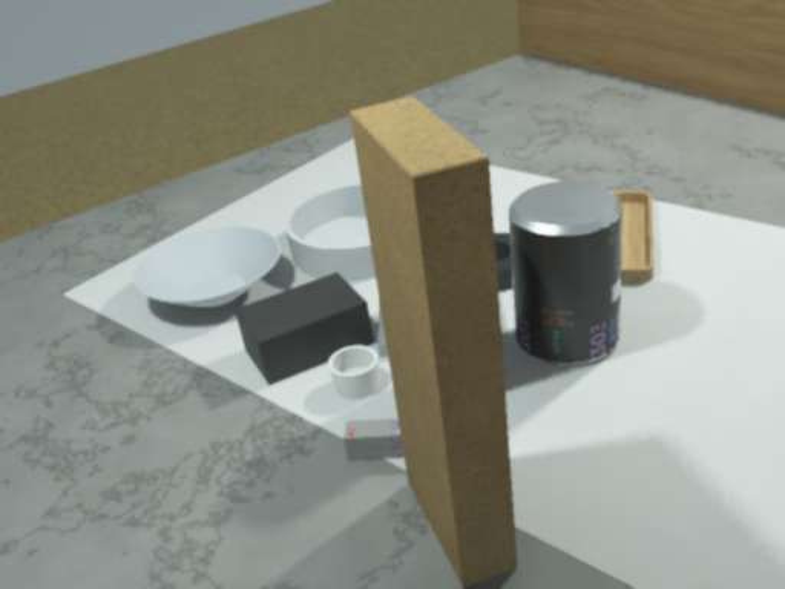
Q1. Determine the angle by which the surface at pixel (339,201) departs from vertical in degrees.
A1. 2 degrees

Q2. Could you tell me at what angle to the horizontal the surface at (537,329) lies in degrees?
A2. 90 degrees

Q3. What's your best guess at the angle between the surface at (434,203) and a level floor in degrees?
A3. 90 degrees

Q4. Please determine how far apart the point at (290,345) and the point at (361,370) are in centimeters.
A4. 5 cm

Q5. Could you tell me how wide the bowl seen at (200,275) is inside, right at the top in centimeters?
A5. 12 cm

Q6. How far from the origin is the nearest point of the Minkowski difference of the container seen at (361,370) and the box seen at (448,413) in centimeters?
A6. 9 cm

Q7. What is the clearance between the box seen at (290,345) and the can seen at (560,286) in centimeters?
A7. 11 cm

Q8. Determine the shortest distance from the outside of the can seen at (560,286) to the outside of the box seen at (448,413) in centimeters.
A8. 11 cm

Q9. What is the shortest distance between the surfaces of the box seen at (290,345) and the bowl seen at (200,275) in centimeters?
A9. 4 cm

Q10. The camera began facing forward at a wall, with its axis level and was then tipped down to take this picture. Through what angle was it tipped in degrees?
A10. 32 degrees

